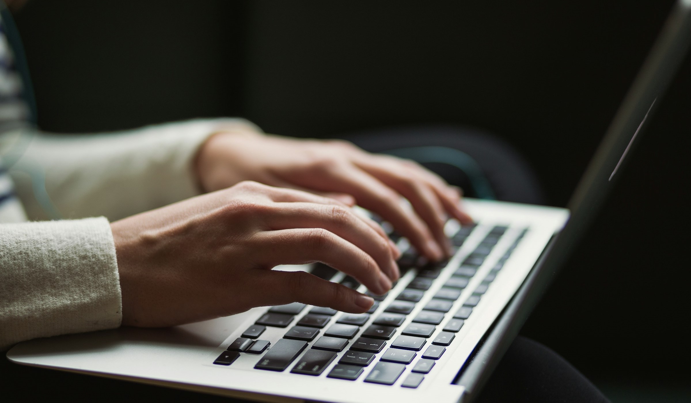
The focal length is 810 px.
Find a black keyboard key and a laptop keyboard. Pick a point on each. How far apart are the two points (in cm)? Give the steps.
Black keyboard key: pixel (281, 355), depth ≈ 43.5 cm
Laptop keyboard: pixel (385, 325), depth ≈ 46.9 cm
Difference in the image plane ≈ 5.8 cm
Depth difference = 46.9 - 43.5 = 3.4 cm
Distance = √(difference in the image plane² + depth difference²) = √(5.8² + 3.4²) = 6.7 cm
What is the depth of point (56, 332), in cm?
45.5
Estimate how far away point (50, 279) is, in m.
0.452
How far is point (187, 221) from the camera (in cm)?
48.2
